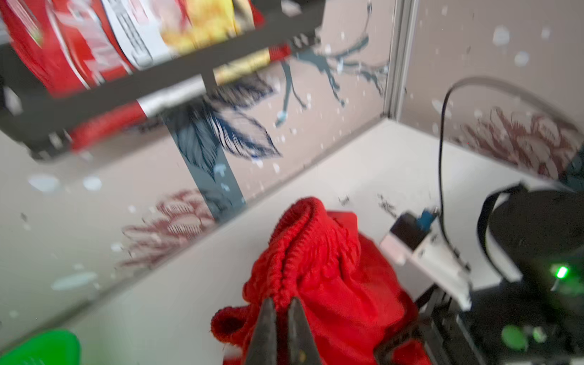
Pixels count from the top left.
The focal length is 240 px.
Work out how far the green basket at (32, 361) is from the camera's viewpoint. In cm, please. 33.4
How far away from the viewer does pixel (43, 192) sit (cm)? 36.5
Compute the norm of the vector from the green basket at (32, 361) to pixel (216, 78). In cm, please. 45.7
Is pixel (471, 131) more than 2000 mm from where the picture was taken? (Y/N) N
